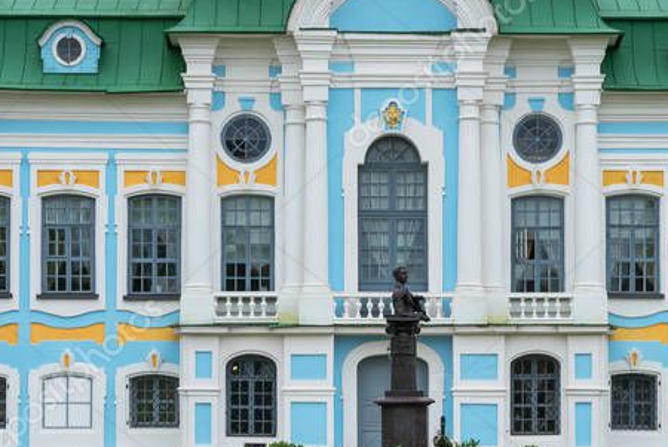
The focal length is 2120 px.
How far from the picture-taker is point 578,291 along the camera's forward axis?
37.9 metres

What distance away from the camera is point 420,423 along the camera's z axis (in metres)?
32.8

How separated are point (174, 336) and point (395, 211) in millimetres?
4620

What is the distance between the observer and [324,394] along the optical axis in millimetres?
37393

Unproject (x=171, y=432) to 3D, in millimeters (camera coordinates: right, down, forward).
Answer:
(-2950, 3796, 38711)

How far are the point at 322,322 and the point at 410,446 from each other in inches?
206

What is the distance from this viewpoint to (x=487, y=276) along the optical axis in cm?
3797

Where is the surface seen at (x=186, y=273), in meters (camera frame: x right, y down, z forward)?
(-2.66, 0.91, 38.32)

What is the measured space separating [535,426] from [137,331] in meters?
7.41

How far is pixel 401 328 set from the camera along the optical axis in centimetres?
3279

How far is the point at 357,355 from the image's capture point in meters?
37.7

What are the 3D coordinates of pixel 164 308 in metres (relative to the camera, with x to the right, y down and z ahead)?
(-3.09, 1.54, 38.75)

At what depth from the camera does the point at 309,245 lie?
37.9 metres

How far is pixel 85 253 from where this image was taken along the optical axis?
38.9m

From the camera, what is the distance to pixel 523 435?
37.7 m

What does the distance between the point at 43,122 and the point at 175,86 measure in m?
2.53

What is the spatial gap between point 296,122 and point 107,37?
390 cm

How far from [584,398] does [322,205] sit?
18.9 feet
